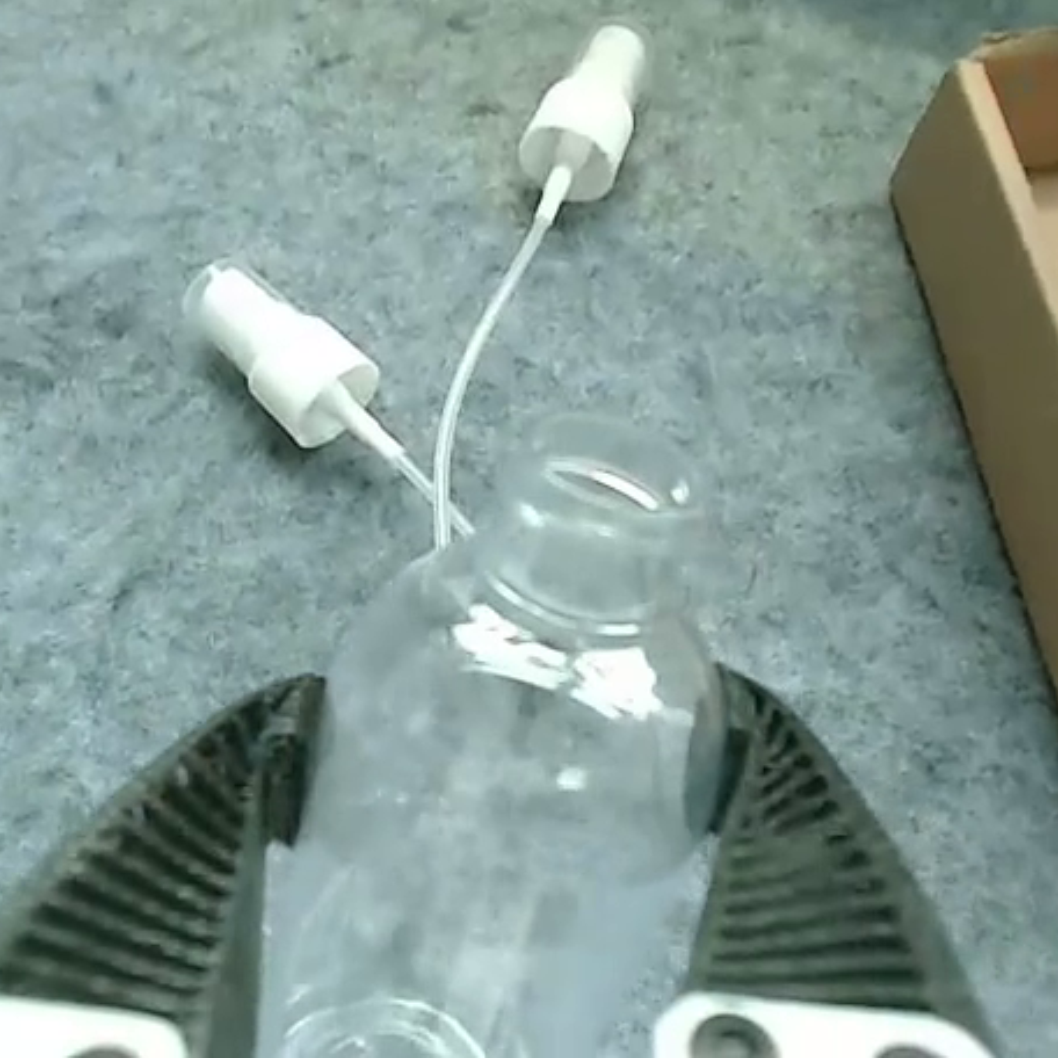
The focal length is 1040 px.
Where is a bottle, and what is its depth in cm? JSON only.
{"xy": [513, 792], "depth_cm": 12.0}
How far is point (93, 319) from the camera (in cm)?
23.8
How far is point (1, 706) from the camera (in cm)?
20.7
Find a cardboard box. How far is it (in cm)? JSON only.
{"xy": [1035, 128], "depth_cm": 23.6}
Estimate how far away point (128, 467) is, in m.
0.23
